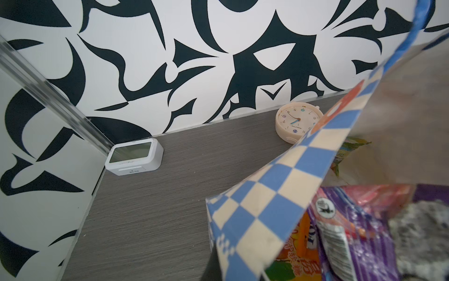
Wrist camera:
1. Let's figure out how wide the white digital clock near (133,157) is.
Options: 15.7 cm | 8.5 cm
8.5 cm
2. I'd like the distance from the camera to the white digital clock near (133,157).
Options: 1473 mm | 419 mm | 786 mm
419 mm
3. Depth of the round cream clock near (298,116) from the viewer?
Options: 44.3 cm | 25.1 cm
44.3 cm
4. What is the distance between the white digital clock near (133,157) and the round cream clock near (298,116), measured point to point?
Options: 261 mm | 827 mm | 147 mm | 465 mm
465 mm
